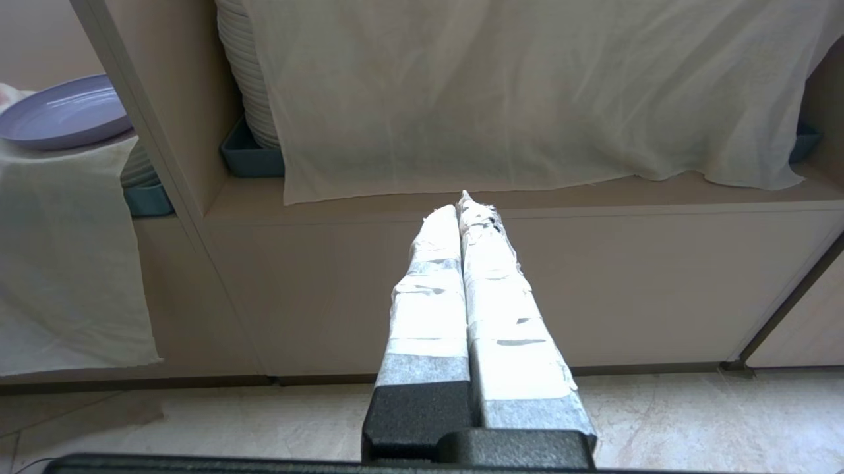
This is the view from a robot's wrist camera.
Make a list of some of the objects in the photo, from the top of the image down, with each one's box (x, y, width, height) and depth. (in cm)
white plate stack: [216, 0, 63, 148]; 47.7 cm
beige cloth: [243, 0, 601, 204]; 49.9 cm
purple plate: [0, 74, 132, 76]; 56.8 cm
blue tray: [219, 117, 66, 61]; 54.7 cm
blue tray: [789, 120, 34, 43]; 54.0 cm
beige cloth: [0, 134, 160, 242]; 53.8 cm
white plate stack: [121, 142, 39, 46]; 48.7 cm
blue tray: [124, 182, 50, 35]; 49.2 cm

